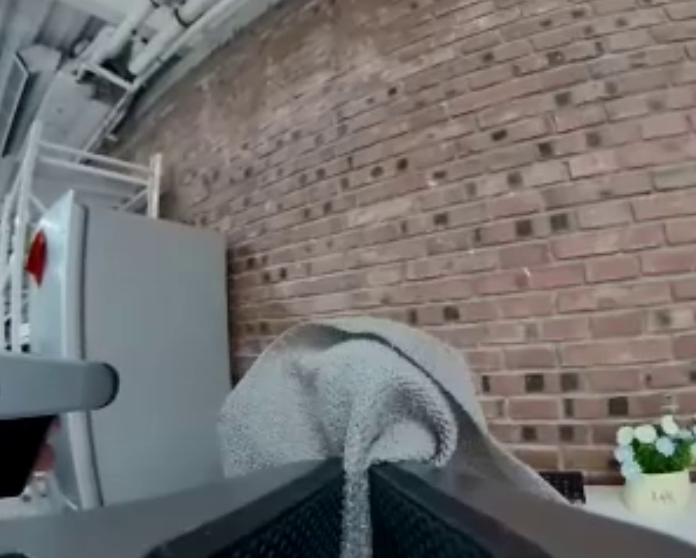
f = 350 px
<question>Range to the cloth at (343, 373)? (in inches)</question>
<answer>About 4.5 inches from the camera.</answer>
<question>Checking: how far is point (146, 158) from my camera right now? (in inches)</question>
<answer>I'd say 71.5 inches.</answer>
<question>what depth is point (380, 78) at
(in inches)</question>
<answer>Its depth is about 38.9 inches.</answer>
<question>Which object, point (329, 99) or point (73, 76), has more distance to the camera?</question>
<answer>Point (73, 76) sits farther back.</answer>
